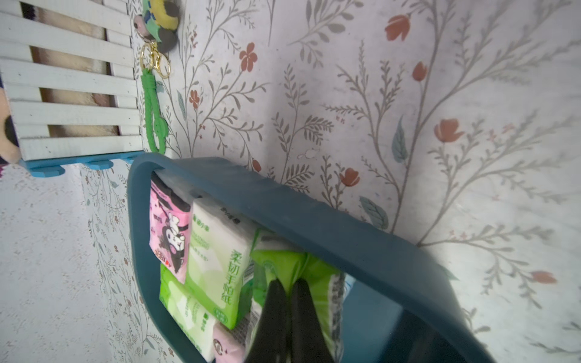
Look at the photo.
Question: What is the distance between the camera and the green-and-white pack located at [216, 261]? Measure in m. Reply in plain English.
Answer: The green-and-white pack located at [216, 261] sits 0.127 m from the camera.

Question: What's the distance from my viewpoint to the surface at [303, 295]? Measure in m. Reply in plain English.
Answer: The estimated depth of the surface at [303, 295] from the camera is 0.081 m.

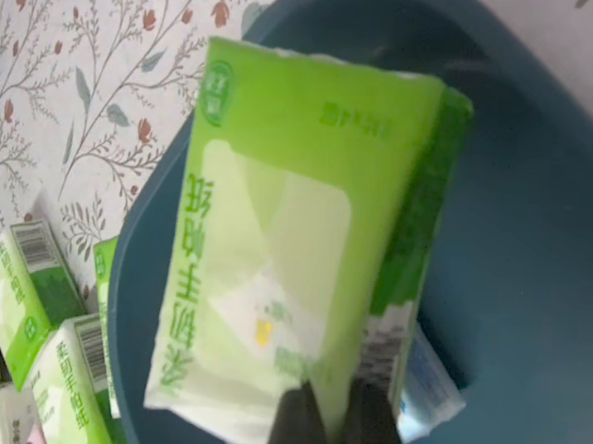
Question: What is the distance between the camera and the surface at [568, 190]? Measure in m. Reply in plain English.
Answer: The surface at [568, 190] sits 0.149 m from the camera.

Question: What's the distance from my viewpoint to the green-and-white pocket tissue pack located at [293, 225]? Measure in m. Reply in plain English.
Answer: The estimated depth of the green-and-white pocket tissue pack located at [293, 225] from the camera is 0.109 m.

